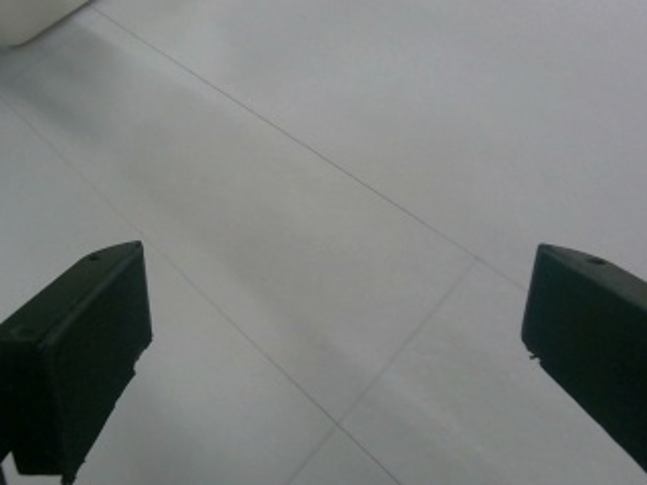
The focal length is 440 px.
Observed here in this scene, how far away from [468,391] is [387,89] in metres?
0.161

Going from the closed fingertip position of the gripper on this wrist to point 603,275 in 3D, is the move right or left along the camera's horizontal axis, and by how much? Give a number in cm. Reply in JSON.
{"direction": "right", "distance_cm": 4.9}

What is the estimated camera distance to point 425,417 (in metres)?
0.168

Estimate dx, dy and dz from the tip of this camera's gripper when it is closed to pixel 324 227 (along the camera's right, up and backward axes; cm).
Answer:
(-0.1, 1.6, -9.7)

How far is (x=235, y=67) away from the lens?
267 millimetres

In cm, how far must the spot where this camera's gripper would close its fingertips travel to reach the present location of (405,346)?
8.3

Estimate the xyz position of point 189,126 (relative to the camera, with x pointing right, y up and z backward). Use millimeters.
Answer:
(-78, 67, -248)

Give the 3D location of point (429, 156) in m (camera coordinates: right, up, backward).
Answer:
(0.053, 0.043, -0.223)

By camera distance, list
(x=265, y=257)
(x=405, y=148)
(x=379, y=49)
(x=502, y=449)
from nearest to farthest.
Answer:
1. (x=502, y=449)
2. (x=265, y=257)
3. (x=405, y=148)
4. (x=379, y=49)

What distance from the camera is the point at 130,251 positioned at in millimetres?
86

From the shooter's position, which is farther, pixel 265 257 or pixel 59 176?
pixel 59 176

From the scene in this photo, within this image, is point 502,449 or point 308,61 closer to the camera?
point 502,449

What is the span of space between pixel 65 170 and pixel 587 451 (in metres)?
0.278

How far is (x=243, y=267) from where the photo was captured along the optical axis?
0.669 ft

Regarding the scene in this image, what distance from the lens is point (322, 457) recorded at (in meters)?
0.165

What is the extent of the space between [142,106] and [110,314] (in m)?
0.219

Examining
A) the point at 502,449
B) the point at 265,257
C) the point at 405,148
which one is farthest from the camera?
the point at 405,148

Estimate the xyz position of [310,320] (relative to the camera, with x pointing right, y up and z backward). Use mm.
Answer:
(-6, -34, -190)

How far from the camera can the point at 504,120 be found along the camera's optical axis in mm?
229

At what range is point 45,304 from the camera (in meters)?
0.068

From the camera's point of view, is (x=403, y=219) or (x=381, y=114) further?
(x=381, y=114)

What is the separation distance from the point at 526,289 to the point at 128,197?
0.651 ft

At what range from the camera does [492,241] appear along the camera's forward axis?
0.199 metres

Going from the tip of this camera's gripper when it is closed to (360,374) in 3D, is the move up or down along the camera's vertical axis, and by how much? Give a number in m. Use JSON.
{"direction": "down", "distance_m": 0.045}

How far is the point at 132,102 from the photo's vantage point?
10.29 inches

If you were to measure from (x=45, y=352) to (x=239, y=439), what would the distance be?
127mm

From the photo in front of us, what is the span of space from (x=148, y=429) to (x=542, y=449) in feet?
0.492
